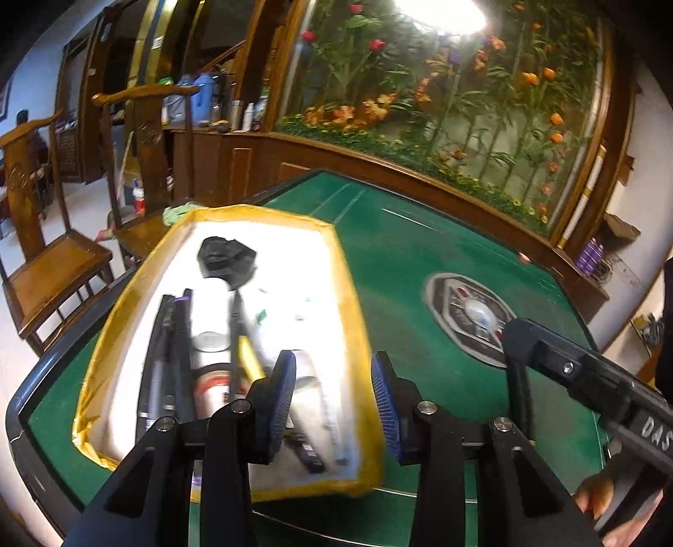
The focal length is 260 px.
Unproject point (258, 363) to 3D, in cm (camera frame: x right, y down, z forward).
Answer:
(-5.4, 5.3, 17.7)

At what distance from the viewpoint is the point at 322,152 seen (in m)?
1.221

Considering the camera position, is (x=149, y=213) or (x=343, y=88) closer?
(x=149, y=213)

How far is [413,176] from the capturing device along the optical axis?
1.148 m

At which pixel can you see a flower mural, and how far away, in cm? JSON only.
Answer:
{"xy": [463, 105], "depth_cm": 94.0}

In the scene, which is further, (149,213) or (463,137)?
(463,137)

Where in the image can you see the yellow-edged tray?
(349,269)

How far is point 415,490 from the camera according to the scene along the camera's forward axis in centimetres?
14.1

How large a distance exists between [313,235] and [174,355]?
212mm

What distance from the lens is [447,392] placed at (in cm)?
21.9

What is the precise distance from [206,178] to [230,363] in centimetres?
150.8

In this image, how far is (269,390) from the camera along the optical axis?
87mm

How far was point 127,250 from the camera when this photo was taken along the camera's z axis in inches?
25.58

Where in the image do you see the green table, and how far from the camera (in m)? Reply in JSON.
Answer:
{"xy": [421, 253], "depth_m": 0.432}

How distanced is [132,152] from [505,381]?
2406 millimetres

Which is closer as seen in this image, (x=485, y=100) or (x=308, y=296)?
(x=308, y=296)

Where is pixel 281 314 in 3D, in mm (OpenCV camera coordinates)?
(-43, 20, 215)

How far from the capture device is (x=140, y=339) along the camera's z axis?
0.161 m

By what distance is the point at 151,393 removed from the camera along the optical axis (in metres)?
0.131

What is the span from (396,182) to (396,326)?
1.128 meters
